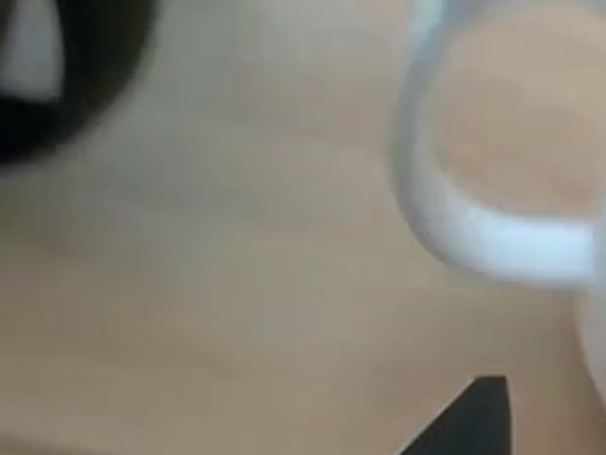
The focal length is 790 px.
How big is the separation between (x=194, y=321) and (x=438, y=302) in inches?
1.79

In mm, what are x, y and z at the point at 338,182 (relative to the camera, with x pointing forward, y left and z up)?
(173, -8, 10)

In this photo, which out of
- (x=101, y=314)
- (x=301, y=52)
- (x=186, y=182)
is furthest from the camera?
(x=301, y=52)

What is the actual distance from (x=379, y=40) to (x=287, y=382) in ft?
0.32

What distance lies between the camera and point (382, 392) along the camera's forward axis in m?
0.14

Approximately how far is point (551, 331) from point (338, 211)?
0.05 m

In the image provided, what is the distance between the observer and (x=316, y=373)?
14.5cm

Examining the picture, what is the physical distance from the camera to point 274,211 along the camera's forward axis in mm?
167

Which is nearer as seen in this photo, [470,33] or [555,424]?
[555,424]

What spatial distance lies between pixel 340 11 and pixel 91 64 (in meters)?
0.12

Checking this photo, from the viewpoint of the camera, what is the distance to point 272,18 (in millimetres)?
204

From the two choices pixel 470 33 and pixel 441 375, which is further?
pixel 470 33

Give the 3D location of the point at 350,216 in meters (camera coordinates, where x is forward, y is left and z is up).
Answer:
(0.167, -0.010, 0.002)

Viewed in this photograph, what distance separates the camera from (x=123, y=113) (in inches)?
7.20

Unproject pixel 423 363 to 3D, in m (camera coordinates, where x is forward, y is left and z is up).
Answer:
(0.146, -0.022, -0.025)

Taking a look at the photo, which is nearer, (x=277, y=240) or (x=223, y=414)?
(x=223, y=414)

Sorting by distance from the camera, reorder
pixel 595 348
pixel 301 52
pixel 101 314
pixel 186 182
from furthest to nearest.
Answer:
pixel 301 52 → pixel 186 182 → pixel 101 314 → pixel 595 348

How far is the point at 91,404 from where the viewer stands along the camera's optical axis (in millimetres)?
142

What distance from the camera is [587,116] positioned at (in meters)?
0.19

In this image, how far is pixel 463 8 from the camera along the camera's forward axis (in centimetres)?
9.3

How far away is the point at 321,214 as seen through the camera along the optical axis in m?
0.17

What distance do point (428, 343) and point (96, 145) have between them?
3.16 inches

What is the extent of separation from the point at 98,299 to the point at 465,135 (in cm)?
8.6
